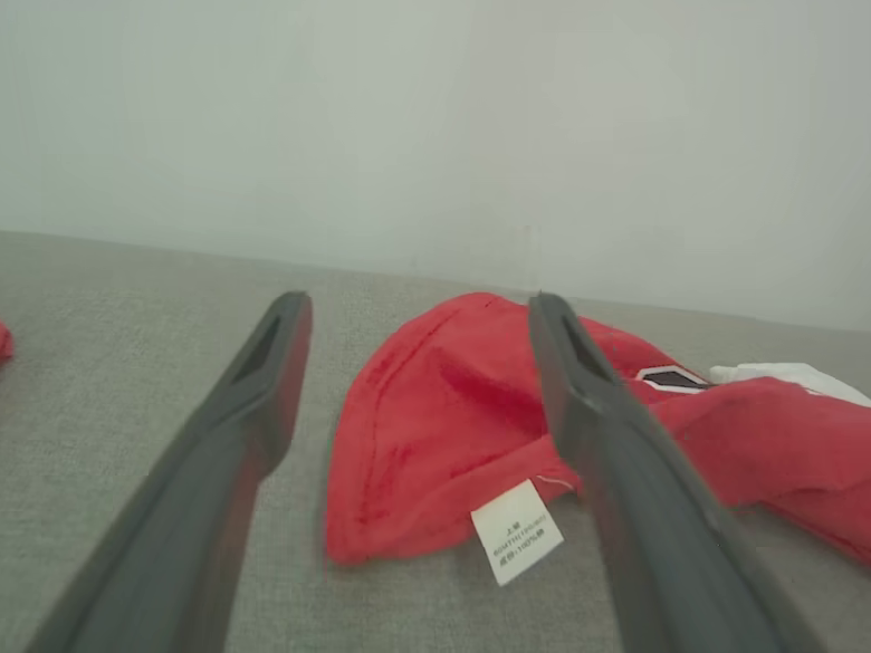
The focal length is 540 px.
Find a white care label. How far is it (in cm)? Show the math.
Position in the image: (519, 536)
Edges: (496, 499), (533, 564)
Span in pixels = sqrt((533 - 496)^2 + (564 - 499)^2) = 75 px
Actual span: about 2.6 cm
Depth = focal length * actual span / span in pixels = 540 * 2.6 / 75 = 18.7 cm
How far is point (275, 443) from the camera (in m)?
0.083
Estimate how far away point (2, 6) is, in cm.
46.5
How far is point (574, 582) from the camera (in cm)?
21.1
